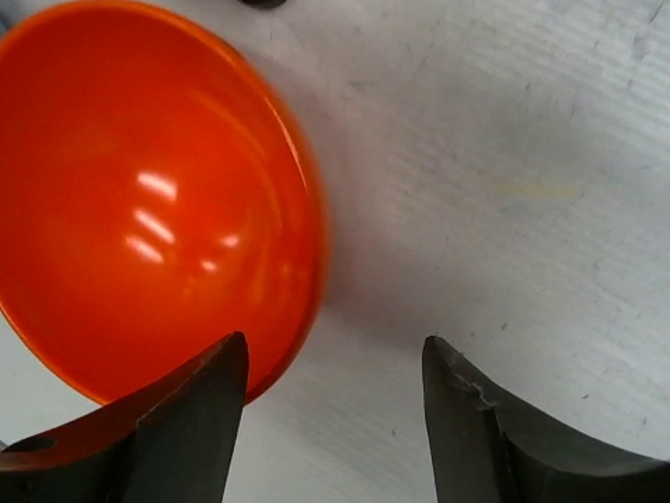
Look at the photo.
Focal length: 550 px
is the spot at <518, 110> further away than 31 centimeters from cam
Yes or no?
no
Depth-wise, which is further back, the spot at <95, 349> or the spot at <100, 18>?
the spot at <95, 349>
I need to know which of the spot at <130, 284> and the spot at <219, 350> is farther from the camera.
the spot at <130, 284>
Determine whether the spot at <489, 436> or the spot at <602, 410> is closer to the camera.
the spot at <489, 436>
